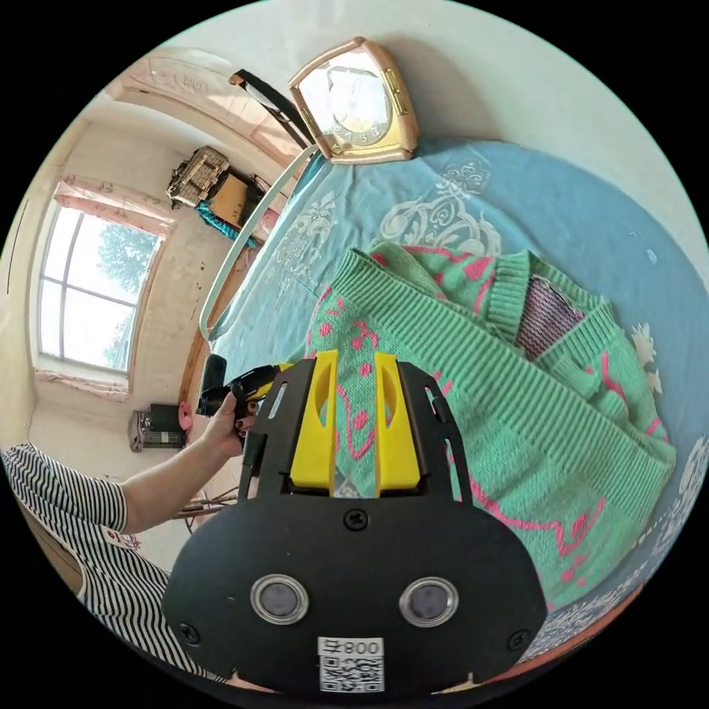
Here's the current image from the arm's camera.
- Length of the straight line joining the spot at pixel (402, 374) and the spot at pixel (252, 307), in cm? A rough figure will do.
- Around 59 cm, point to point.
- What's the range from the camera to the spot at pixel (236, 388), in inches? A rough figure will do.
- 10 in from the camera.
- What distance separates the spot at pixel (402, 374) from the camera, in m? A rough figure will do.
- Its depth is about 0.10 m.
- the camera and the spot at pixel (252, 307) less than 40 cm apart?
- No.
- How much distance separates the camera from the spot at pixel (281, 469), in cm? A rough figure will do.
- About 6 cm from the camera.
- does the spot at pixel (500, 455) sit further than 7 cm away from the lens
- Yes.
